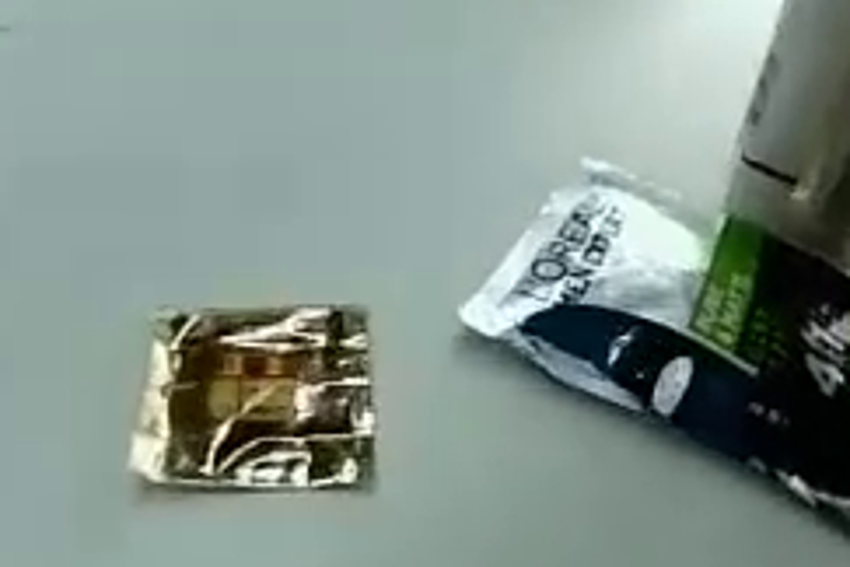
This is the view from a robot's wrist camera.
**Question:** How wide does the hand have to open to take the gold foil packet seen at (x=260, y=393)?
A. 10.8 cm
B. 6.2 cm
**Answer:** B.

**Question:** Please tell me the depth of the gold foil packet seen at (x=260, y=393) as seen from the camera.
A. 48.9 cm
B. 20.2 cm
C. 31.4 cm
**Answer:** B.

